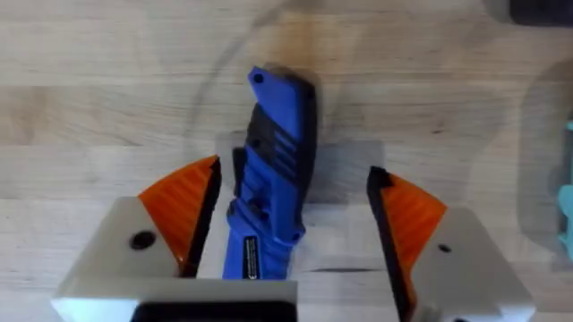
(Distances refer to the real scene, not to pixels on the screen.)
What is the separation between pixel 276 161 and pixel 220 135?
0.059m

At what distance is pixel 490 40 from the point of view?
218 millimetres

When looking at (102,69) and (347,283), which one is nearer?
(102,69)

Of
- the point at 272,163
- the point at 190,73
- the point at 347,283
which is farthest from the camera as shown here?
the point at 347,283

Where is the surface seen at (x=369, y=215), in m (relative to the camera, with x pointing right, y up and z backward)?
(0.061, -0.046, -0.255)

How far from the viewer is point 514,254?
0.255 metres

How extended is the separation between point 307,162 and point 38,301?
0.933 ft

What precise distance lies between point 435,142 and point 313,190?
96 millimetres

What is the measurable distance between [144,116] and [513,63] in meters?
0.263

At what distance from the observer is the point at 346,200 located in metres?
0.253

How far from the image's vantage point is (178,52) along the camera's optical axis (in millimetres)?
233

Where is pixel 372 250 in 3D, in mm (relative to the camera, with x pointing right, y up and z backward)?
(65, -76, -262)

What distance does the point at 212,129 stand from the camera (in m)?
0.245

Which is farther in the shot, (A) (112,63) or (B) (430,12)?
(A) (112,63)

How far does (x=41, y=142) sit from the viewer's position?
257mm

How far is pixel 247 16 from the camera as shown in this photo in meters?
0.224

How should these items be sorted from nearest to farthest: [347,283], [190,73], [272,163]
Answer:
[272,163], [190,73], [347,283]

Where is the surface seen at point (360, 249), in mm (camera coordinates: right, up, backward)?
(56, -75, -263)

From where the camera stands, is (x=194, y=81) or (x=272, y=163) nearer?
(x=272, y=163)

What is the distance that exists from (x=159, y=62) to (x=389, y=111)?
0.168 meters

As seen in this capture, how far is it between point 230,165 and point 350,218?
0.102 m

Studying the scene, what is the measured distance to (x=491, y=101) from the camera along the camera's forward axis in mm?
228

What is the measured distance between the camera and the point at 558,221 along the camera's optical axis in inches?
9.68
